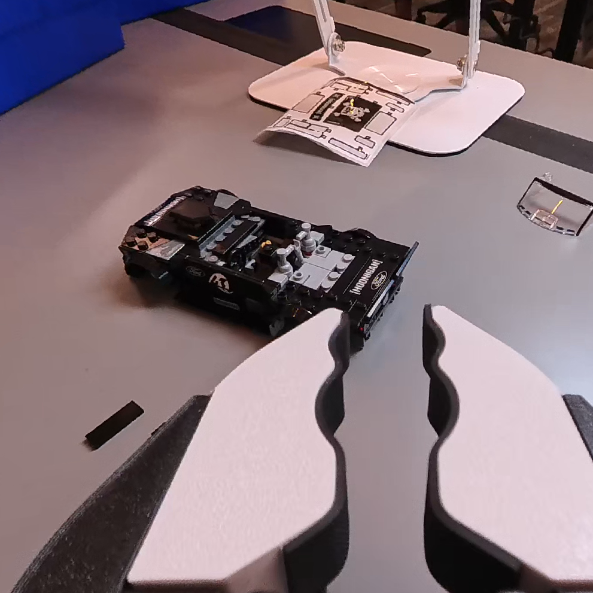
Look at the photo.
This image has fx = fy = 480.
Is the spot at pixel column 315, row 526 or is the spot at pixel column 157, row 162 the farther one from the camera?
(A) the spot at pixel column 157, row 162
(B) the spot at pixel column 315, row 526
(A)
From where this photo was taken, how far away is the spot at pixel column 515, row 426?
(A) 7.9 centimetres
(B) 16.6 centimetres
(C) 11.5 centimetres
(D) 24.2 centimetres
(A)
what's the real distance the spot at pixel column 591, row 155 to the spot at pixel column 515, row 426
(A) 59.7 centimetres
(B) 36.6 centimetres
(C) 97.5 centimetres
(B)
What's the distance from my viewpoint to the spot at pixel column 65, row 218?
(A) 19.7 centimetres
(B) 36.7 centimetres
(B)
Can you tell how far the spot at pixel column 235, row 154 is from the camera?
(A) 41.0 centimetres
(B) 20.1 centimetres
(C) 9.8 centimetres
(A)
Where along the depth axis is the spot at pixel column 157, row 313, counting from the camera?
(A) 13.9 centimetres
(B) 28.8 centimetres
(B)
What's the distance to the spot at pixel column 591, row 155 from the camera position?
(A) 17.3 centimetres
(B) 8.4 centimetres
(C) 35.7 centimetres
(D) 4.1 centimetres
(C)
